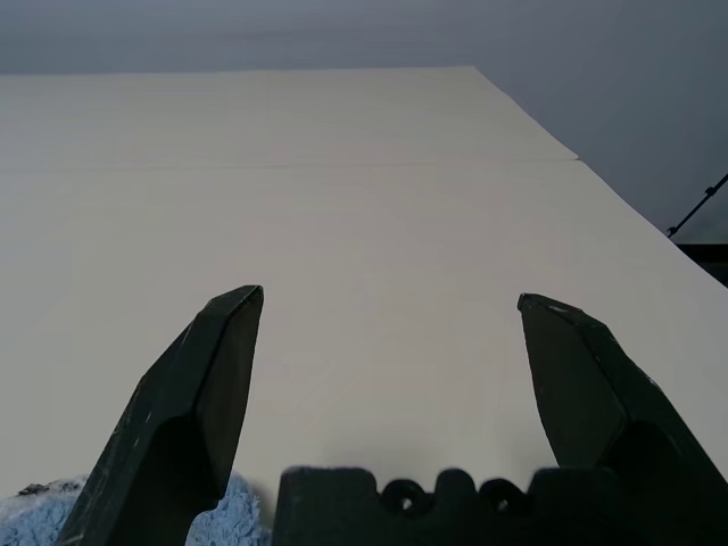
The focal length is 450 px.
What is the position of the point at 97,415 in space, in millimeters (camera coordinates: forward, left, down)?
(200, 117, 64)

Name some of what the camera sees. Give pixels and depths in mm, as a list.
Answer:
- rag (35, 512): 144 mm

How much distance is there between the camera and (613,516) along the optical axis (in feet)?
0.190

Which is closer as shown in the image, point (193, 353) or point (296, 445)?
point (193, 353)

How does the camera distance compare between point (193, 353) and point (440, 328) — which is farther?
point (440, 328)

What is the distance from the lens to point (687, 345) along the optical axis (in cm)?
23.1

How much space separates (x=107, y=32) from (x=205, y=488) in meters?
0.833

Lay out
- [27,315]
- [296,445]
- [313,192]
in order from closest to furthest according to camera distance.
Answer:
[296,445]
[27,315]
[313,192]

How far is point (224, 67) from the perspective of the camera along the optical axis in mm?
761

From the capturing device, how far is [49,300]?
27.6 centimetres

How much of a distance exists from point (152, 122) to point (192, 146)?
104 millimetres

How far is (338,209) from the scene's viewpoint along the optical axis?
1.200ft

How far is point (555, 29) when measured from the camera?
33.33 inches

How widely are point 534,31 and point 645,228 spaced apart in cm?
67.3

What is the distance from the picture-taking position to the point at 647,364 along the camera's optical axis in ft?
0.732

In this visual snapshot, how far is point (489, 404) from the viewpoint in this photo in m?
0.203

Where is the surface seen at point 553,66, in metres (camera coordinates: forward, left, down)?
(0.896, -0.394, -0.416)

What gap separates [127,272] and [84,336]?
0.064m
